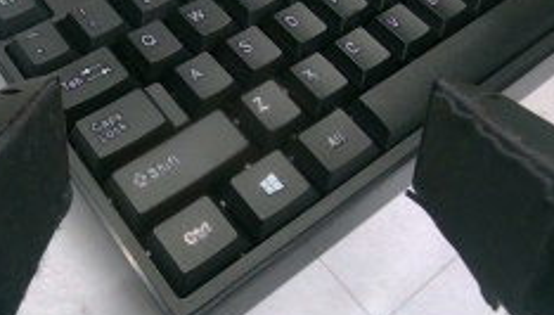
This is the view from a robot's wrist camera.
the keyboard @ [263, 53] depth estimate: 0.156m
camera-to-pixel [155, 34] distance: 0.154m
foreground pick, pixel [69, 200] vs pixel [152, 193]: pixel [69, 200]
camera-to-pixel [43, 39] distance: 0.147m
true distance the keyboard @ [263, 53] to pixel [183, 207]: 0.054m
